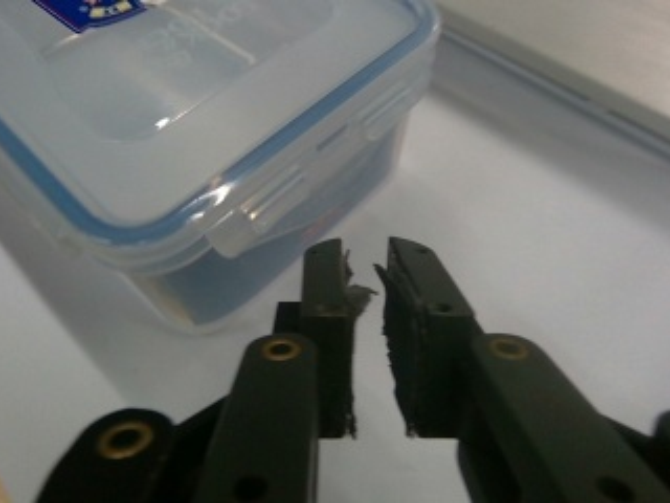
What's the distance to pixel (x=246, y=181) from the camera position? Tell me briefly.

Its depth is about 10.8 cm.

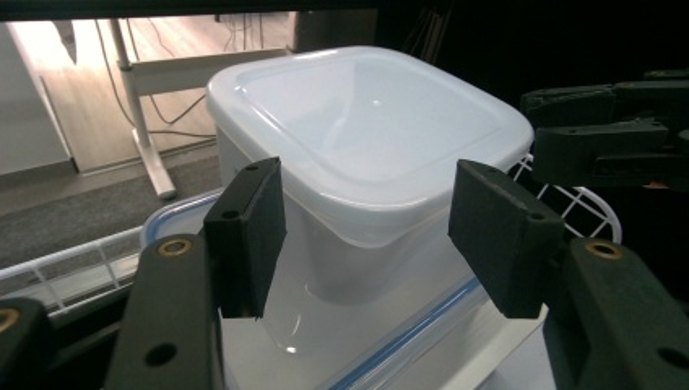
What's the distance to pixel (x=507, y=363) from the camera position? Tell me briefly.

Its depth is about 43.0 cm.

